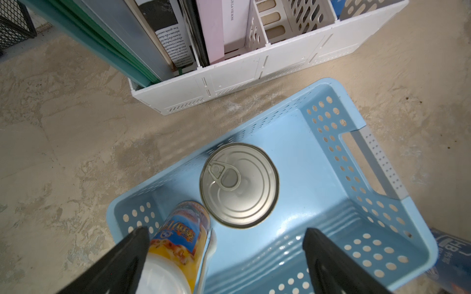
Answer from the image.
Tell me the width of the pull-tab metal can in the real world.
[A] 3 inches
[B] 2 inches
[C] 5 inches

A

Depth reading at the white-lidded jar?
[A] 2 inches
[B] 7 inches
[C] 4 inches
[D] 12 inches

B

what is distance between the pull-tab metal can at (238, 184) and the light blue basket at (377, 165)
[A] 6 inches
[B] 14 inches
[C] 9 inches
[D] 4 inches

A

